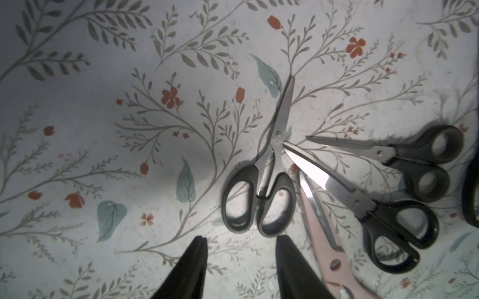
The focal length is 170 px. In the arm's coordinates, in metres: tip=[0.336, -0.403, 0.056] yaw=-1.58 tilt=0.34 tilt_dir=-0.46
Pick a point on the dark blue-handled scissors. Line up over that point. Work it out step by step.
Dark blue-handled scissors: pixel (251, 173)
Spot straight below the gripper: (231, 208)
Gap right in the picture ≈ 0.015 m
Gap up in the picture ≈ 0.027 m
Picture right, in the arm's axes = (cos(yaw), sin(yaw)) = (cos(-1.58), sin(-1.58)) = (-0.009, -1.000)
Picture up, in the arm's axes = (-sin(yaw), cos(yaw)) = (1.000, -0.009)
Move = gap right × picture right + gap up × picture up = 0.015 × (-0.009, -1.000) + 0.027 × (1.000, -0.009) = (0.027, -0.015) m
New position = tip + move = (0.336, -0.403) + (0.027, -0.015) = (0.363, -0.418) m
Length of the move = √(0.027² + (-0.015)²) = 0.031 m
Lined up before moving (within 0.02 m)? 0.031 ≥ 0.02, so no
